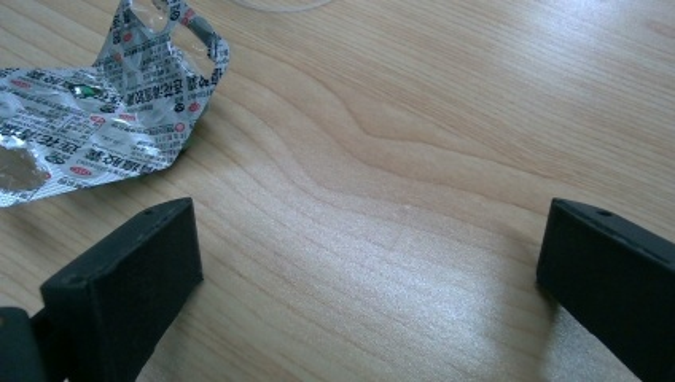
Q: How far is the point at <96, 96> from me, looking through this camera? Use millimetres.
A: The camera is separated from the point at <96, 96> by 115 mm.
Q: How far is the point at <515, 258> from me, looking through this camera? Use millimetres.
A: The camera is separated from the point at <515, 258> by 98 mm.
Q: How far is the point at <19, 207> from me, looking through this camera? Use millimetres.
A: The camera is separated from the point at <19, 207> by 105 mm.
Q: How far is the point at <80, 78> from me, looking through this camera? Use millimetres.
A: The camera is separated from the point at <80, 78> by 117 mm.
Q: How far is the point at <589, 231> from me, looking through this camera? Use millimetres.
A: The camera is separated from the point at <589, 231> by 70 mm.
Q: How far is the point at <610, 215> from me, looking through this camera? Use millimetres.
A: The camera is separated from the point at <610, 215> by 73 mm.
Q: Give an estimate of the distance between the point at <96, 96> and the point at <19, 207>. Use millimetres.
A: The point at <96, 96> and the point at <19, 207> sit about 42 mm from each other.
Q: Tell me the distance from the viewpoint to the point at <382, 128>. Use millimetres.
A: The estimated depth of the point at <382, 128> from the camera is 118 mm.
